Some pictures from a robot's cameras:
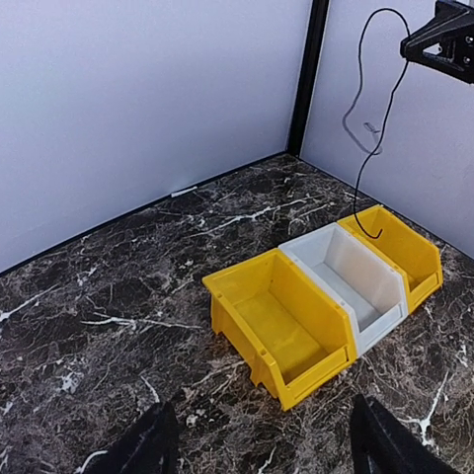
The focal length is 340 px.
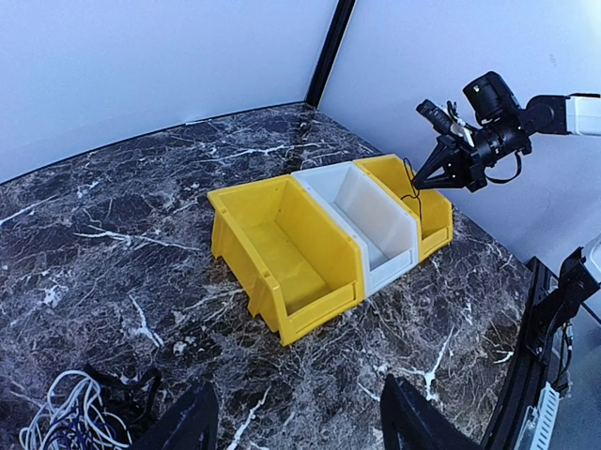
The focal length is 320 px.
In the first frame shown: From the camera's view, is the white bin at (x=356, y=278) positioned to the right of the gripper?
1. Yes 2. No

1

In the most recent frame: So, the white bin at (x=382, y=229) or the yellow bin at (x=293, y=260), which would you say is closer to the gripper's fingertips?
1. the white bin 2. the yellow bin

2

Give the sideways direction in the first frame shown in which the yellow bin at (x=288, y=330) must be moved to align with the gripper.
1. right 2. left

2

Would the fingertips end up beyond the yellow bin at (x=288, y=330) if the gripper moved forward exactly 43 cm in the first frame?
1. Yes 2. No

1

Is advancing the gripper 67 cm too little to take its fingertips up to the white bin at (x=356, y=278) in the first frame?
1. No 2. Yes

1

